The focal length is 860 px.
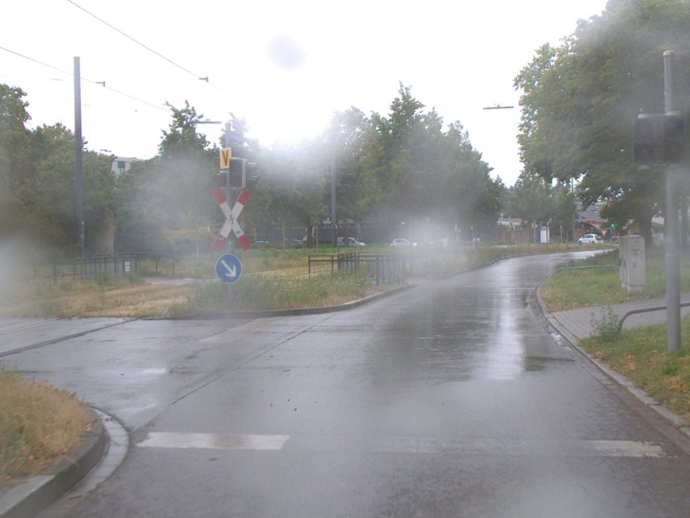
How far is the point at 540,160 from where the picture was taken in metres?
52.8

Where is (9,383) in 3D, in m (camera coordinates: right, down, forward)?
(-2.96, 1.05, 7.95)

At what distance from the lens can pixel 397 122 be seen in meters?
36.7

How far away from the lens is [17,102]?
43.3m

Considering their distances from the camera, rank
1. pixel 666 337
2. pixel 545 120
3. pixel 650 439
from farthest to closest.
pixel 545 120 → pixel 666 337 → pixel 650 439

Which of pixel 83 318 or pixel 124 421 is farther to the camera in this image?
pixel 83 318

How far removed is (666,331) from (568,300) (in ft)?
27.9

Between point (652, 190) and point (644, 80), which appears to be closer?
point (644, 80)

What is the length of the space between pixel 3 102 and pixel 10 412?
3920cm

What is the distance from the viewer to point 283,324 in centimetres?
1833

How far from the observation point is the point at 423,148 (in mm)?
36349

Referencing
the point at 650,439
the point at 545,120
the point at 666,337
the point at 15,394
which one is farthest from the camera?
the point at 545,120

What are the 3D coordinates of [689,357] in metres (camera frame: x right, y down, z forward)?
(3.81, 1.04, 9.32)

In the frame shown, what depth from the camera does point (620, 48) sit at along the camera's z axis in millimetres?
35969

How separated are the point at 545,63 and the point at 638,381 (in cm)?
5194

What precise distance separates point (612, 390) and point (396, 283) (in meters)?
18.0

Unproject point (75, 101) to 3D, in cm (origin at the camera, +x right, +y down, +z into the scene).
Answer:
(-1537, -863, 5085)

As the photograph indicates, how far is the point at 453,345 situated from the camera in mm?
12450

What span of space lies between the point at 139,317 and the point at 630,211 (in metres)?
29.1

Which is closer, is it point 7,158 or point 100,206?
point 7,158

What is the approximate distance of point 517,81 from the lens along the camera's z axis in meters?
59.7

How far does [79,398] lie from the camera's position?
7.09m

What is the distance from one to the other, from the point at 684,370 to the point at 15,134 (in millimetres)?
39092
